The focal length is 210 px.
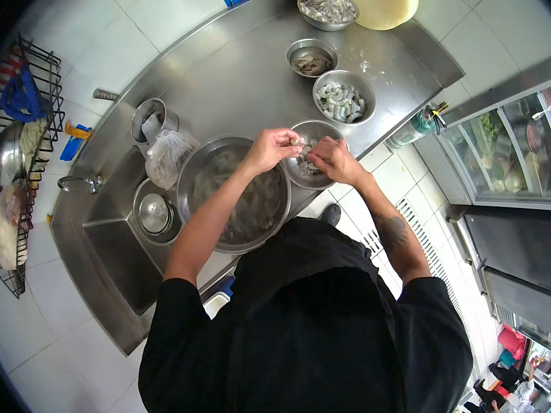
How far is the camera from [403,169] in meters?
1.40

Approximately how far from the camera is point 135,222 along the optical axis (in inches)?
36.85

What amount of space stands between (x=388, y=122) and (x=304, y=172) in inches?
13.77

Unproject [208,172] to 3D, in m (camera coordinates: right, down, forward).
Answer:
(-0.193, -0.096, 0.586)

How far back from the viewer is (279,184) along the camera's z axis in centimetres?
57.1

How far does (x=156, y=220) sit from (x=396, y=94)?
1152 millimetres

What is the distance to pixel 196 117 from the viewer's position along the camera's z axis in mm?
743

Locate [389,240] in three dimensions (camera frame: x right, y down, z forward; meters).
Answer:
(0.237, 0.071, 0.394)

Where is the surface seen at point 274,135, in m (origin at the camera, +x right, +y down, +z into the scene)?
(-0.004, -0.140, 0.408)

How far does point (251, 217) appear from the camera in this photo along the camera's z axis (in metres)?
0.59

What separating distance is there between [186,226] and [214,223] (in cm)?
5.5

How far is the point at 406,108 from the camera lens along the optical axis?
0.60 meters

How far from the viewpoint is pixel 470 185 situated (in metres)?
1.03

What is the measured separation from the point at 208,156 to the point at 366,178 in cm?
41.2

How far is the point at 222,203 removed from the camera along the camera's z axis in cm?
40.0

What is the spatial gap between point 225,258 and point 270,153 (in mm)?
393

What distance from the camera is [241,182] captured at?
404mm
